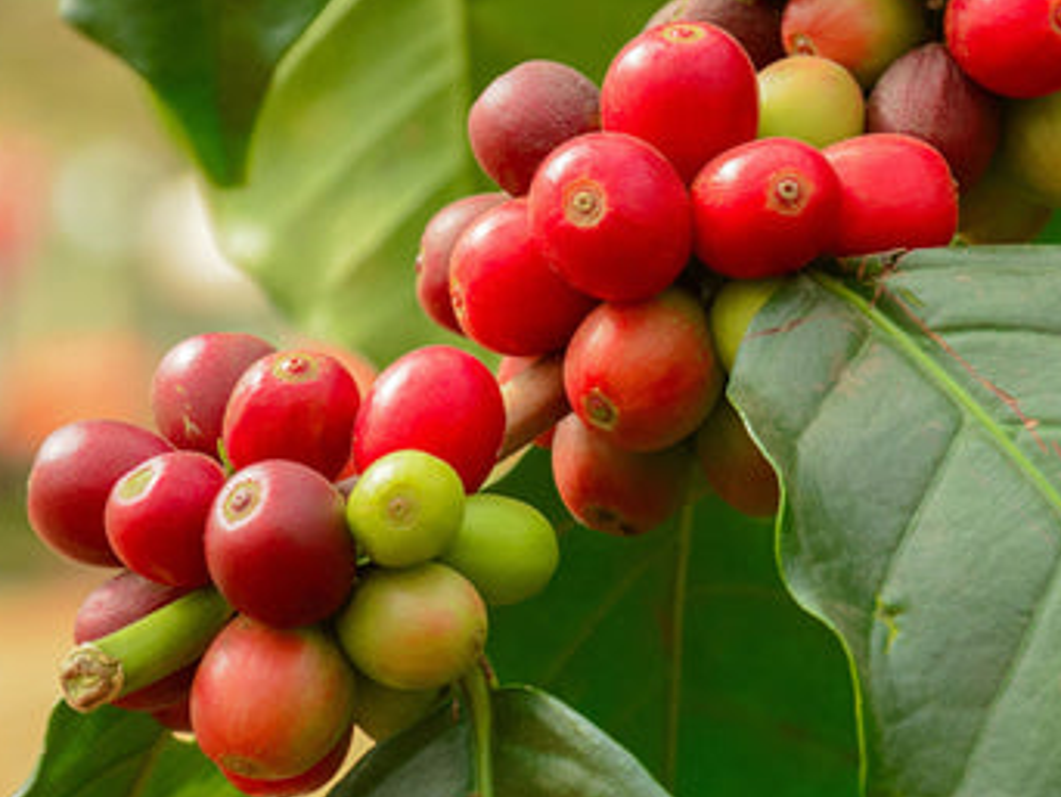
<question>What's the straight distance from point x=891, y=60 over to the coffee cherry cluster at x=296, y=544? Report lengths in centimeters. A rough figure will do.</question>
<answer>7 cm.</answer>
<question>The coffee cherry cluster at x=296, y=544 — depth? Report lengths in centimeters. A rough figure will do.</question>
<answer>24 cm.</answer>
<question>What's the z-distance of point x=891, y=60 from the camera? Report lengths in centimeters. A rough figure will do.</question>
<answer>27 cm.</answer>
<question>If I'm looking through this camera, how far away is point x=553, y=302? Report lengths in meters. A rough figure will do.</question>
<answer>0.26 m.</answer>
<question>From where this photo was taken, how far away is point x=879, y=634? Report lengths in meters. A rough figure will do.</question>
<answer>0.24 m.</answer>
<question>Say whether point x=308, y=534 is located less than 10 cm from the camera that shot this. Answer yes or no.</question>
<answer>No.</answer>
